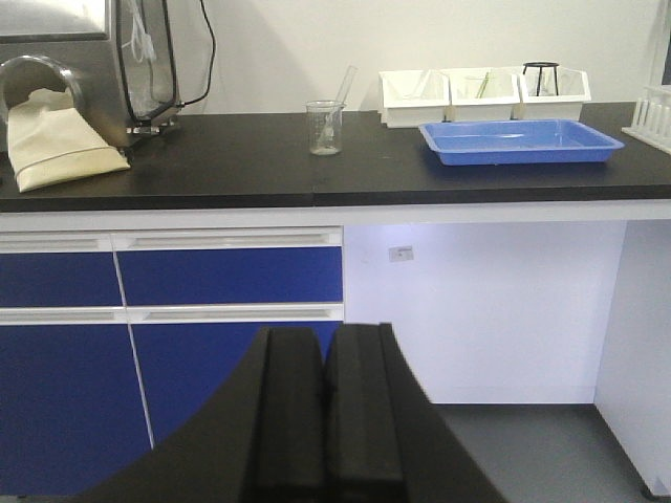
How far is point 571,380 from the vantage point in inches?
53.98

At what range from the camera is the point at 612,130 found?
44.58 inches

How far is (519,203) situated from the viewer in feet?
2.68

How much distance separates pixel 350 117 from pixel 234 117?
0.33m

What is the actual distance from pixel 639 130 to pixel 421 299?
0.59 metres

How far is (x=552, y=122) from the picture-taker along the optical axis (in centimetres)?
109.9

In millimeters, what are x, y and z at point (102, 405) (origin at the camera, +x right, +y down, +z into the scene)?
(-421, 330, 1005)

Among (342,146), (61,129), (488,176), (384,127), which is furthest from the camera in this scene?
(384,127)

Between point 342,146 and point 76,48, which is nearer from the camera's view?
point 76,48

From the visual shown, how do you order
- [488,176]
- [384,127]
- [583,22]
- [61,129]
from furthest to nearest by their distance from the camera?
[583,22] → [384,127] → [61,129] → [488,176]

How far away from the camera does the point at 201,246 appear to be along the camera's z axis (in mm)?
883

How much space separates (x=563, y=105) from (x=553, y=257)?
354 mm

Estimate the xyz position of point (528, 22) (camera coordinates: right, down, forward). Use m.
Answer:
(0.549, -0.560, 1.388)

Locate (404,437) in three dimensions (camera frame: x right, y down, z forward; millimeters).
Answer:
(12, 30, 77)

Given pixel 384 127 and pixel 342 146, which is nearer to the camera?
pixel 342 146

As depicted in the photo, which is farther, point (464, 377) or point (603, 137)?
point (464, 377)

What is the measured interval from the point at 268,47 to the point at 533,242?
2.846ft

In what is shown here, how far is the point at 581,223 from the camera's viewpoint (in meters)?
1.21

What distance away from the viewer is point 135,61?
3.780 ft

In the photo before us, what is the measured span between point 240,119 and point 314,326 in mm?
716

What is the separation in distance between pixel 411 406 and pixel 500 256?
123.8 centimetres

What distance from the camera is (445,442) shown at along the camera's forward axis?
0.08 m

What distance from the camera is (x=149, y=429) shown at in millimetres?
1026
